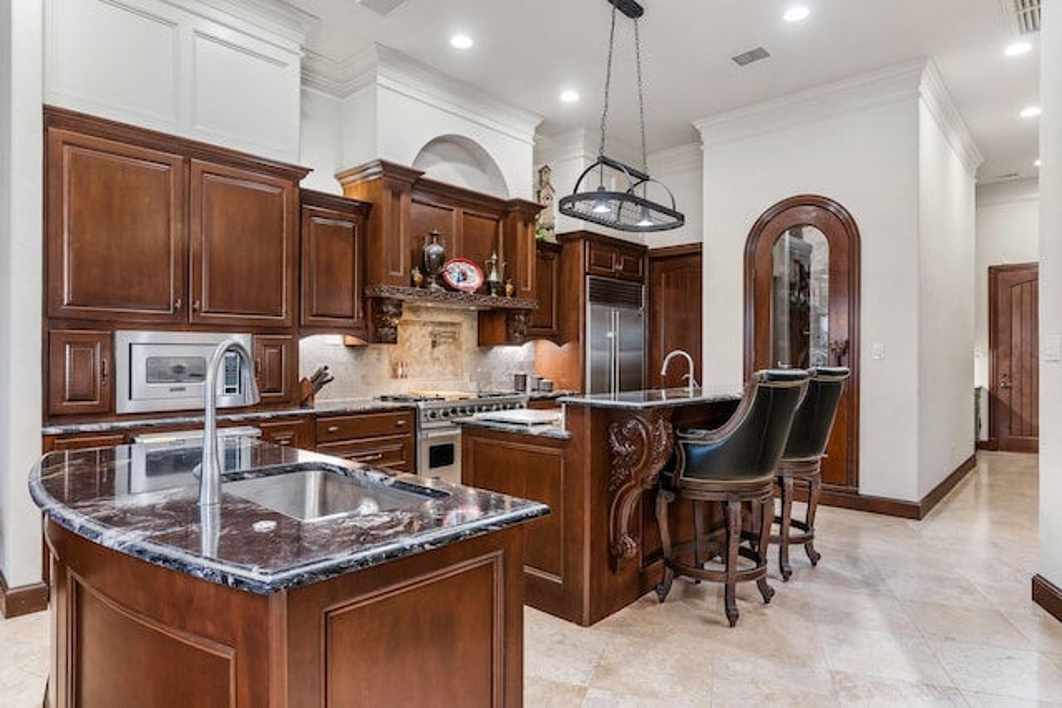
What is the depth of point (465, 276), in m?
4.980
